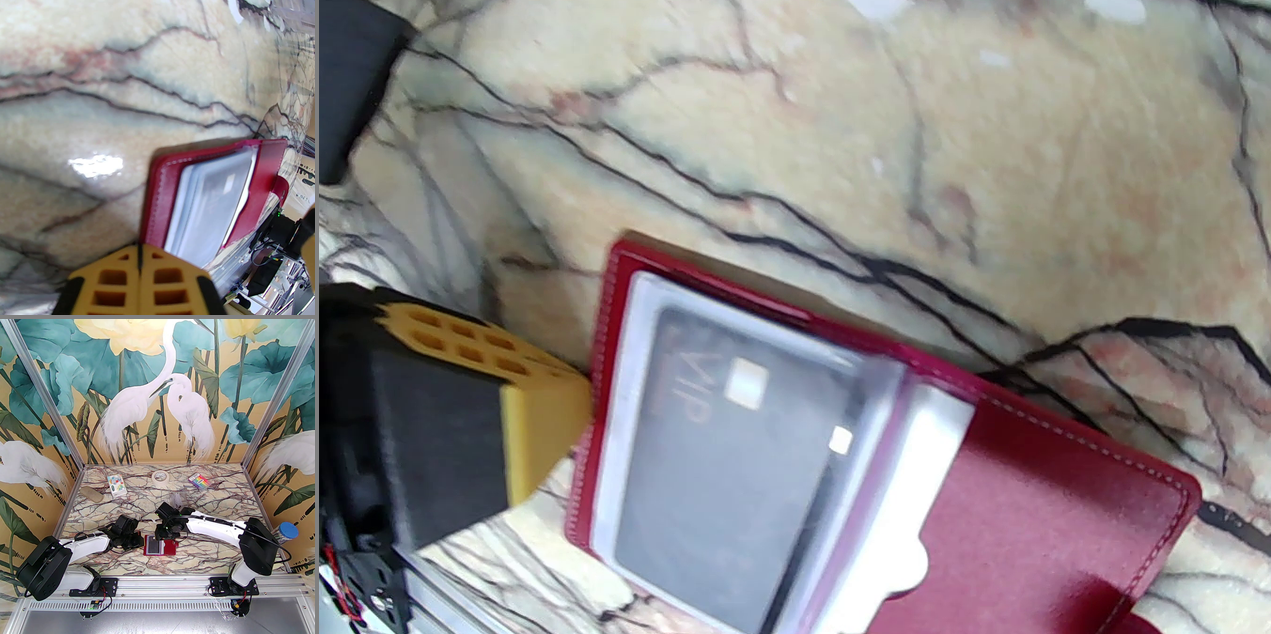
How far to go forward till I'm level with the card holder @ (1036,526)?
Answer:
1.2 in.
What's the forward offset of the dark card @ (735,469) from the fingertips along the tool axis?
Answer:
2.2 in.
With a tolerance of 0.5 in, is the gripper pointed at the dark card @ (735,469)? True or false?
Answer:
False.
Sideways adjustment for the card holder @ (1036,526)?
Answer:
Right by 2.3 in.
